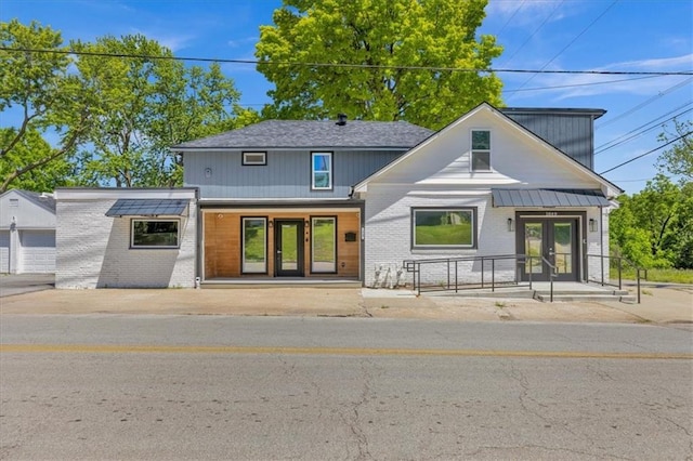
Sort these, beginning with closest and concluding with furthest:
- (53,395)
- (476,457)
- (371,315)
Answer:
(476,457), (53,395), (371,315)

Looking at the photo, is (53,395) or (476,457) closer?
(476,457)

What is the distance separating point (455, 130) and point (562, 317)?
8.17 meters

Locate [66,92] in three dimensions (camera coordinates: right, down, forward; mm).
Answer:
(-17824, -8791, 28969)

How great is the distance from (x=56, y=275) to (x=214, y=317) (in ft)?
32.1

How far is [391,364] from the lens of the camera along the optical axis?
6.58 meters

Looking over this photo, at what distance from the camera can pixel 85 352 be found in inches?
282

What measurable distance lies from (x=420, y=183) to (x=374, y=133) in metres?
4.31

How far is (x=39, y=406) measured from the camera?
4.84 metres

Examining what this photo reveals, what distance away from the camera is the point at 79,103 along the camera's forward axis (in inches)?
1193

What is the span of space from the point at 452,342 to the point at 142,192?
531 inches

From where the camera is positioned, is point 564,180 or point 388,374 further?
point 564,180

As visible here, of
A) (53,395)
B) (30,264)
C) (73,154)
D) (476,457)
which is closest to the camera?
(476,457)

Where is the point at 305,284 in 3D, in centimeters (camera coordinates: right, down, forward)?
(-152, 201, 1705)

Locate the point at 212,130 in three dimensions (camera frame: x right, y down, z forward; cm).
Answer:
(-1149, -861, 3909)

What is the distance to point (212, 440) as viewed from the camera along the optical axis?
4035mm

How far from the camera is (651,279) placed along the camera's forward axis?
21750 mm

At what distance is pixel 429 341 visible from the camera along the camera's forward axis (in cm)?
824

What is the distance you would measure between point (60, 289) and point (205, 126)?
84.5 feet

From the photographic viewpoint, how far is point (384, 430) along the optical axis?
4285mm

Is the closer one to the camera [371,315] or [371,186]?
[371,315]

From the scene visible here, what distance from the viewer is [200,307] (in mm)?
12438

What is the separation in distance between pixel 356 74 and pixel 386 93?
2.28m
